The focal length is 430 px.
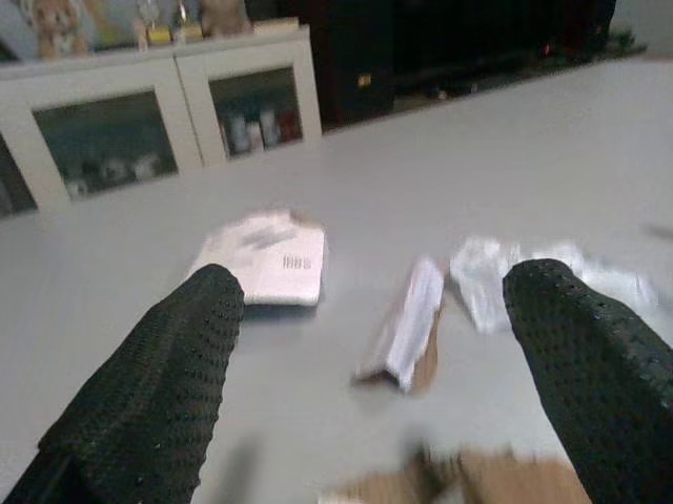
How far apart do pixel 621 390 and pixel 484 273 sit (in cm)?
22.4

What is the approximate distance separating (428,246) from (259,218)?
0.148m

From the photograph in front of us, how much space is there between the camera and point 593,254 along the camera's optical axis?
318 millimetres

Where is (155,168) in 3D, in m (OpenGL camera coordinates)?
(-0.433, 0.194, -1.008)

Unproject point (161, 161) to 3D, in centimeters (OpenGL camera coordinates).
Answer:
(-41.8, 21.1, -100.8)

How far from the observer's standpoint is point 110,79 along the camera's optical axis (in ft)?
2.922

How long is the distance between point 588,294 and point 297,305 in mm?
245

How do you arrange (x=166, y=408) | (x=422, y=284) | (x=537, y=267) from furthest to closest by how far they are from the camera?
1. (x=422, y=284)
2. (x=537, y=267)
3. (x=166, y=408)

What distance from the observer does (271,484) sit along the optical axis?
0.185 meters

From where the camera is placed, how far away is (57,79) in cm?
84.6

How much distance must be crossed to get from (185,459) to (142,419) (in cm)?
1.5

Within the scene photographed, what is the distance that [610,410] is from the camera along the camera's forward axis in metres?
0.066

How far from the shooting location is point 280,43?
1053 mm

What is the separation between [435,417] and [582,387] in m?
0.144

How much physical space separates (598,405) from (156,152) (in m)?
1.066

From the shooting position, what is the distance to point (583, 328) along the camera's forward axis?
0.239 ft

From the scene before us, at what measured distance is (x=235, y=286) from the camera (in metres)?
0.100

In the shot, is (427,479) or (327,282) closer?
(427,479)

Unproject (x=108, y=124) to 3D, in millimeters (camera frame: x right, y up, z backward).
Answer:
(-496, 273, -921)

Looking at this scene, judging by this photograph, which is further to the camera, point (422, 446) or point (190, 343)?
point (422, 446)

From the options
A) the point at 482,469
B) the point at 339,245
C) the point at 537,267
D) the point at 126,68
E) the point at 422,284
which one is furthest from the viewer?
the point at 126,68

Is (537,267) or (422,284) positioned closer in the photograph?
(537,267)

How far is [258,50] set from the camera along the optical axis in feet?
3.376
